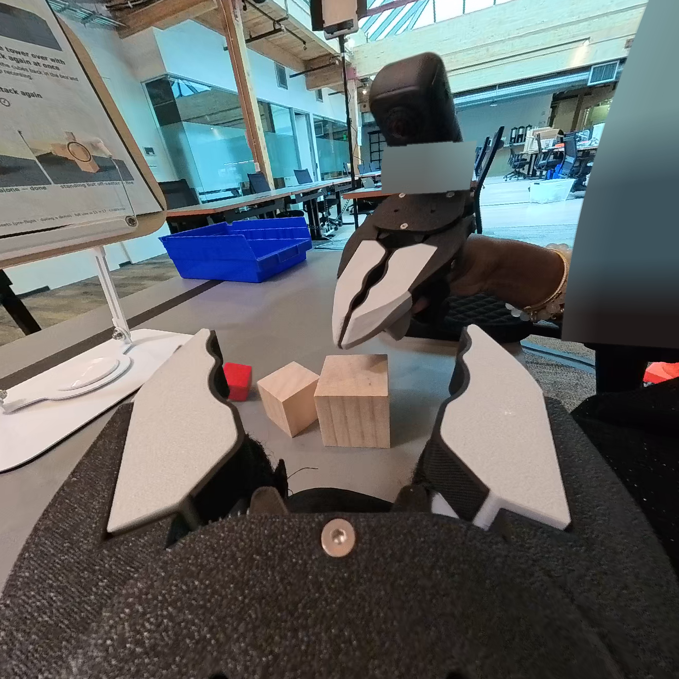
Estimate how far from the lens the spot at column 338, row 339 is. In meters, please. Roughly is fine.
Around 0.20 metres

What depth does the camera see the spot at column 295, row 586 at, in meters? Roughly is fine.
Around 0.04 metres

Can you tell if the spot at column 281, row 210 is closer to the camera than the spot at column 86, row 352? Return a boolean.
False

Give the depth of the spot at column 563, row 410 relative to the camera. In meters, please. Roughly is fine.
Around 0.08 metres

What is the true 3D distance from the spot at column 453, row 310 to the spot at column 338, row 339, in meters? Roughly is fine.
Around 0.21 metres

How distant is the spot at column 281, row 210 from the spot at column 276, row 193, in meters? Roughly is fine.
Around 0.67 metres

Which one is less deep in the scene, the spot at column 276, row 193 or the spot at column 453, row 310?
The spot at column 453, row 310

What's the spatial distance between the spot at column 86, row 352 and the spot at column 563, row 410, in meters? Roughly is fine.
Around 0.53 metres

